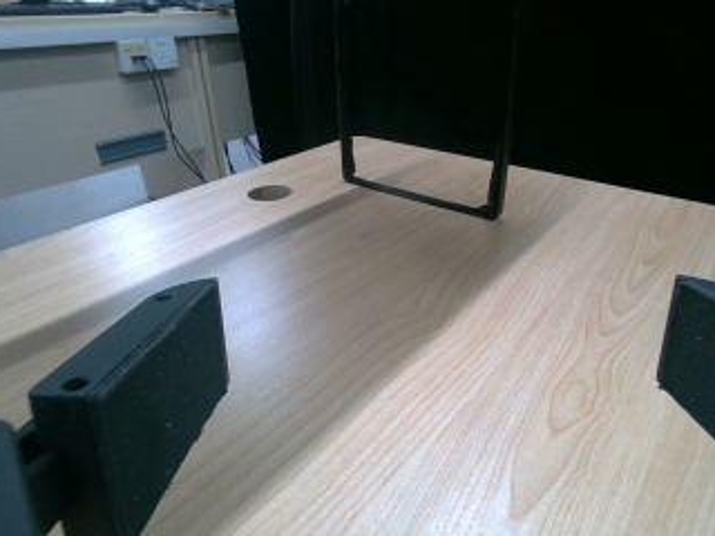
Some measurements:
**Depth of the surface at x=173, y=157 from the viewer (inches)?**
About 72.8 inches

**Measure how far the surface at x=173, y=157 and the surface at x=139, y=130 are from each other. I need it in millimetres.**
About 155 millimetres

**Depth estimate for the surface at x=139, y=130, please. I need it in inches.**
About 68.0 inches

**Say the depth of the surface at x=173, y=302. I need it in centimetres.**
About 8.6 centimetres

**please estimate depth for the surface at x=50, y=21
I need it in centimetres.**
About 145.2 centimetres

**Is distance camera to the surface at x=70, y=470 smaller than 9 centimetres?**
Yes

